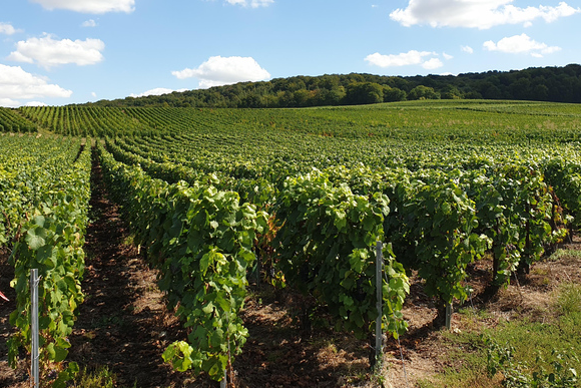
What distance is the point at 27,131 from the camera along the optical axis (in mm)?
68180

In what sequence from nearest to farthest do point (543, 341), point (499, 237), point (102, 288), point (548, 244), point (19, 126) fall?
point (543, 341) → point (499, 237) → point (102, 288) → point (548, 244) → point (19, 126)

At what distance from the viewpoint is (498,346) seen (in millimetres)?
4727

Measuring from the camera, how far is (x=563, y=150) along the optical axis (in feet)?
41.6

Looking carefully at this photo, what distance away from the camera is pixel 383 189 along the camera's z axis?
22.6 feet

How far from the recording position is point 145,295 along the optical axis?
24.4 ft

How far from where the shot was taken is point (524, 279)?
293 inches

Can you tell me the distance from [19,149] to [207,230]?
30369 mm

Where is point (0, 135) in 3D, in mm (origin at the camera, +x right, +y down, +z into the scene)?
(-41996, -8447, 57317)

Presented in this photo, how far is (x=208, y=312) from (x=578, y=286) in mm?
6090

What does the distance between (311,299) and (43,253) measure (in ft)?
12.0

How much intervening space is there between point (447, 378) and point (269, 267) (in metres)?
3.56

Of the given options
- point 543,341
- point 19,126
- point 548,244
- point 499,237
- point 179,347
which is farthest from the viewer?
point 19,126

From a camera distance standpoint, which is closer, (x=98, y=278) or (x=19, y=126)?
(x=98, y=278)

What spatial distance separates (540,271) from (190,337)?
21.9 ft

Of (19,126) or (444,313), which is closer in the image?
(444,313)

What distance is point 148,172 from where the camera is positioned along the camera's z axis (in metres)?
18.3

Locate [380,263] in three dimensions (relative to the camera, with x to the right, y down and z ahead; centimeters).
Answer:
(100, 77, 457)

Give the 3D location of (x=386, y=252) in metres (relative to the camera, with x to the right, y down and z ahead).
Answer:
(1.12, 0.68, 4.78)

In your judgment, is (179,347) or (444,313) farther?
(444,313)

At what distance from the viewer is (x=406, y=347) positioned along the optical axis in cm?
550

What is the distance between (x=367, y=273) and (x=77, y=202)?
6.28 metres

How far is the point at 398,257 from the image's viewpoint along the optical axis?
6372mm
